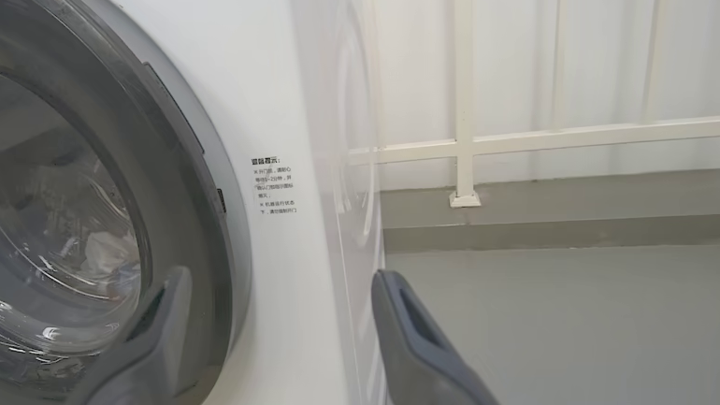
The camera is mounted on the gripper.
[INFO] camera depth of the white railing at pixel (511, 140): 114 cm
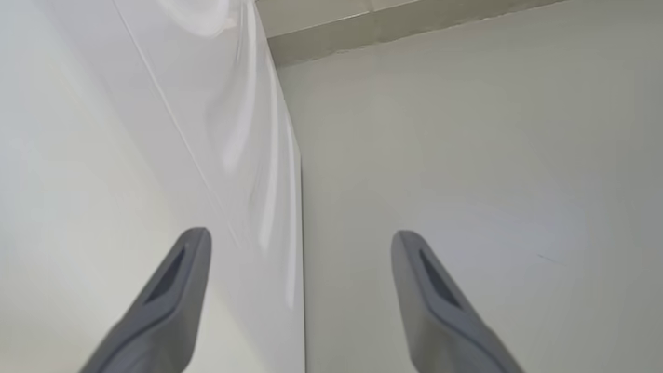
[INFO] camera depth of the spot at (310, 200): 65 cm
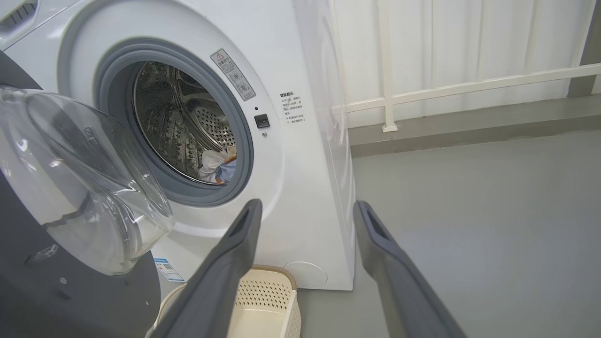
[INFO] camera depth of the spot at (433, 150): 105 cm
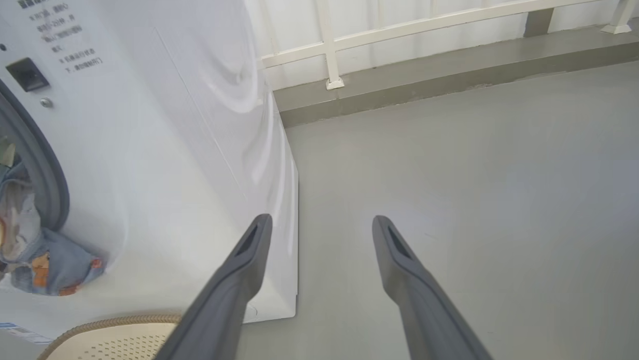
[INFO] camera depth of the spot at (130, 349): 37 cm
